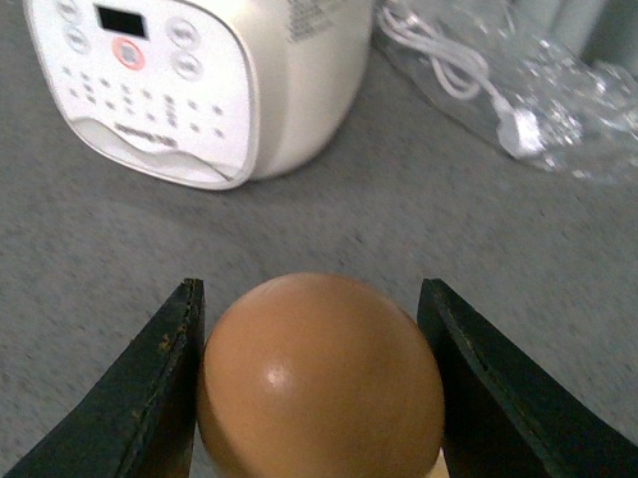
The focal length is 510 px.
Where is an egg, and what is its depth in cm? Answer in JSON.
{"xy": [322, 387], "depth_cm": 7.2}
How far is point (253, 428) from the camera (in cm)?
7.3
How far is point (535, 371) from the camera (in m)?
0.073
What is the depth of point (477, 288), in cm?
30.1
